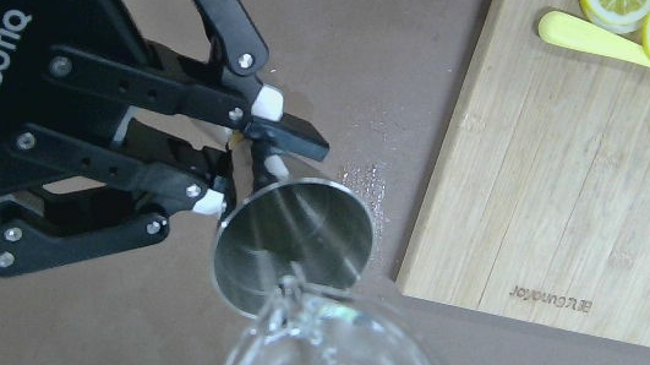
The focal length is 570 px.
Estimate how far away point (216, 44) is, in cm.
18.7
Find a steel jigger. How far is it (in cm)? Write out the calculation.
Pixel: (294, 234)
Edge pixels: (222, 216), (362, 273)
Apparent size = sqrt((362 - 222)**2 + (273 - 216)**2) = 151 px
Actual size ~ 5.1 cm
Depth = focal length * actual size / apparent size = 570 * 5.1 / 151 = 19.3 cm
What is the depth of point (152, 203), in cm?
19.4
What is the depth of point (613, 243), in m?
0.437
